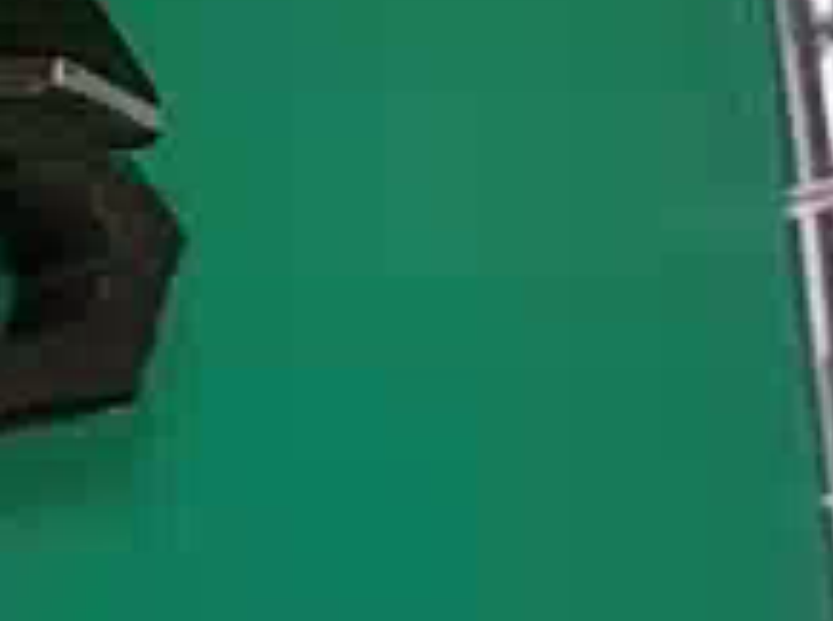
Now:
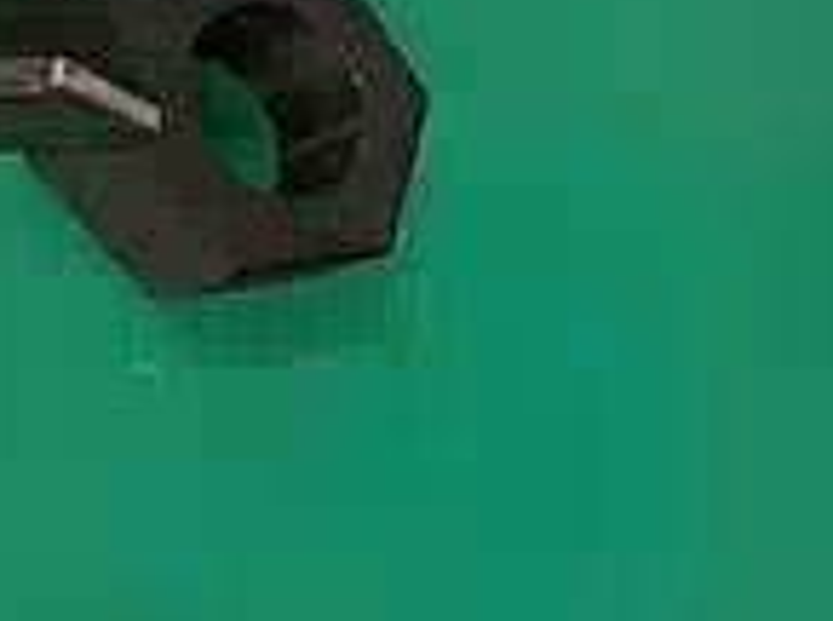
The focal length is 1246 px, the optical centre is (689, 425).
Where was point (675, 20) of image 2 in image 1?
[464, 162]
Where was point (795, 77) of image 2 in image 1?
[590, 222]
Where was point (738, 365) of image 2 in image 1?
[528, 514]
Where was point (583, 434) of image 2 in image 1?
[357, 590]
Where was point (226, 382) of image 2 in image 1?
out of view
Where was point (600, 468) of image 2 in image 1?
out of view
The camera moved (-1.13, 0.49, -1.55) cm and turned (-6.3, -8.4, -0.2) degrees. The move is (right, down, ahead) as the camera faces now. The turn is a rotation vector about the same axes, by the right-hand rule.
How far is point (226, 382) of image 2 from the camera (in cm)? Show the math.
Match in image 1: out of view, so can't triangulate
Depth by eye ~ 35.9 cm
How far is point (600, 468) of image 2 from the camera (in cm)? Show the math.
Match in image 1: out of view, so can't triangulate
Depth by eye ~ 45.9 cm
